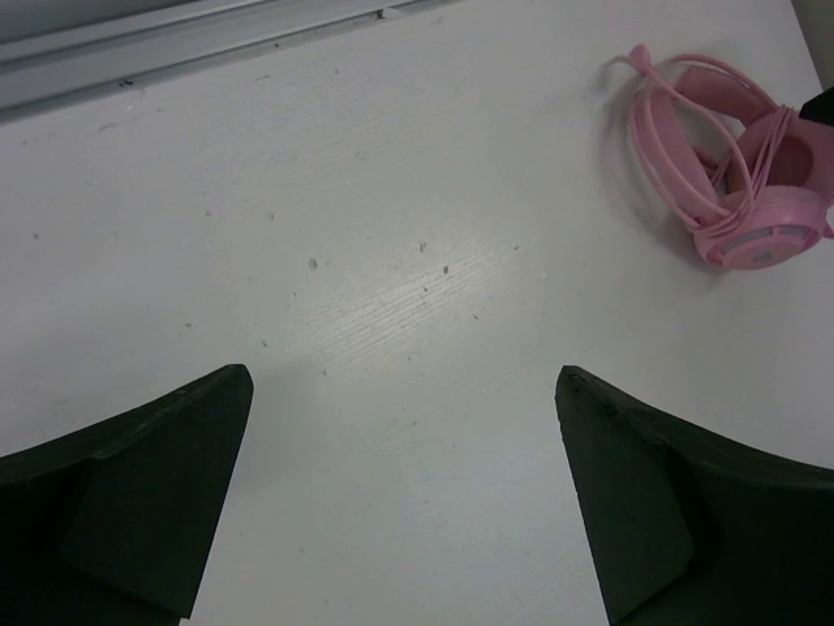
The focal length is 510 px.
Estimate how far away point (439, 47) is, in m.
0.433
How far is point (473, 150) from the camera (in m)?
0.438
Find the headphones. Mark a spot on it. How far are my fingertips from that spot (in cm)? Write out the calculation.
Where the fingertips would meet: at (400, 376), depth ≈ 14.9 cm
Headphones: at (765, 218), depth ≈ 42.8 cm
Forward = object depth - fingertip depth = 42.8 - 14.9 = 27.9 cm
Right of the fingertips ≈ 29.9 cm
Down from the fingertips ≈ -10.3 cm
Total distance = sqrt(forward^2 + right^2 + down^2) = sqrt(27.9^2 + 29.9^2 + (-10.3)^2) = 42.2 cm
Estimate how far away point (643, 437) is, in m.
0.091
